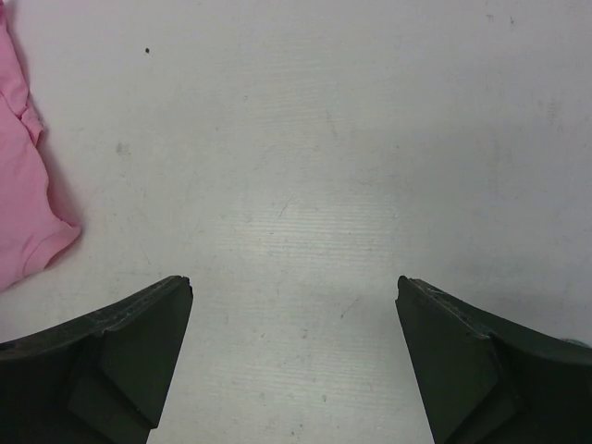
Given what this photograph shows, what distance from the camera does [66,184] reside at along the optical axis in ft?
1.26

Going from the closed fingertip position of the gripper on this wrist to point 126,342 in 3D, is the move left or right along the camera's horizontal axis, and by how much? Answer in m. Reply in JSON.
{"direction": "left", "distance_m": 0.039}

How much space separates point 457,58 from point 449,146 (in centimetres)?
7.2

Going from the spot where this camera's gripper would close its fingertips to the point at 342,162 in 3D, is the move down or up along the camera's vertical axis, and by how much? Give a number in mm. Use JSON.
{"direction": "up", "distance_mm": 68}

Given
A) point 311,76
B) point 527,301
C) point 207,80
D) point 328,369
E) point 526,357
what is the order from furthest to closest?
1. point 207,80
2. point 311,76
3. point 328,369
4. point 527,301
5. point 526,357

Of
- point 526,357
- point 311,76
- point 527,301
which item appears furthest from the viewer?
point 311,76

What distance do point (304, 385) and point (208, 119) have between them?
0.25 m

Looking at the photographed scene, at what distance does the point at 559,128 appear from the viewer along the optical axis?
26.5 cm

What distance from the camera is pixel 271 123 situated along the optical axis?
326mm

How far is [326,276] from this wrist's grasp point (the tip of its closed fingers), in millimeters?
157

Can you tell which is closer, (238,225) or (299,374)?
(299,374)

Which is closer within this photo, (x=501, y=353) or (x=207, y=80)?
(x=501, y=353)

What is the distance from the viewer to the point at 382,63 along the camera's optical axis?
304mm

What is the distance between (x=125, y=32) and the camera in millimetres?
381

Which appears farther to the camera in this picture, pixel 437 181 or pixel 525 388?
pixel 437 181

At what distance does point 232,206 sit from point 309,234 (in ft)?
0.25

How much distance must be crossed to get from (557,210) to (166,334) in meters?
0.28

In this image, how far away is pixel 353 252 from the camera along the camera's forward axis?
0.30m

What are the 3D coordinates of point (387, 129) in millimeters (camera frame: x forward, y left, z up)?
(298, -76, 75)

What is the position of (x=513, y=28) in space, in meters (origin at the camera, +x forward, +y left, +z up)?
(0.279, -0.171, 0.150)

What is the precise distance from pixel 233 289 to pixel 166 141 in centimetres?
15.9

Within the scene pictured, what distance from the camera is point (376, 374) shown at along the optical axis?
28.3 centimetres

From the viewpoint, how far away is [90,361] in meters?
0.07

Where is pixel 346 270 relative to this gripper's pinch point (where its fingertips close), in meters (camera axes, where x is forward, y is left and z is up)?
(0.147, -0.045, -0.022)

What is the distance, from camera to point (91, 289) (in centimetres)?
36.3

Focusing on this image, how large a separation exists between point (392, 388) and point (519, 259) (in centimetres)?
13.5

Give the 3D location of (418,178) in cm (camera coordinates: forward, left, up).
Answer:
(28.8, -9.9, 3.4)
